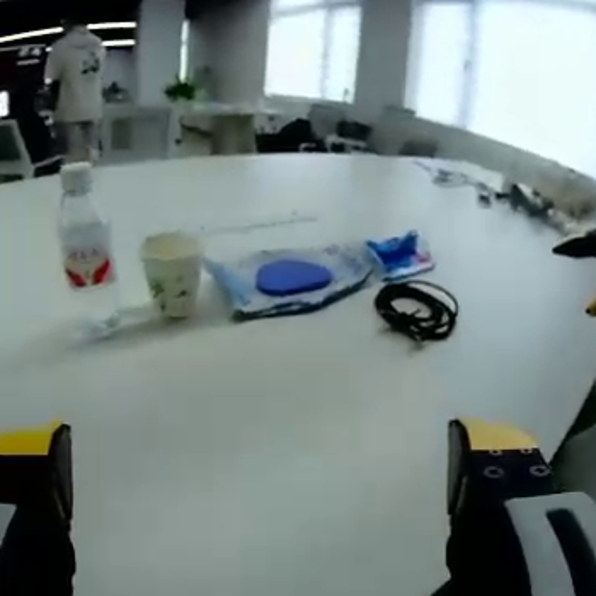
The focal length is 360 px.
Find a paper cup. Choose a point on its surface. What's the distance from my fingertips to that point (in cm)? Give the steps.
Where the fingertips would meet: at (243, 413), depth ~ 12.4 cm
Paper cup: at (169, 254), depth ~ 37.8 cm
Forward = object depth - fingertip depth = 37.8 - 12.4 = 25.4 cm
Right of the fingertips ~ -8.3 cm
Down from the fingertips ~ -7.1 cm
Distance = sqrt(forward**2 + right**2 + down**2) = sqrt(25.4**2 + (-8.3)**2 + (-7.1)**2) = 27.6 cm
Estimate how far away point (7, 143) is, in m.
1.780
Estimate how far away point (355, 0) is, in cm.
270.3
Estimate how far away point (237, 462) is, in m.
0.245
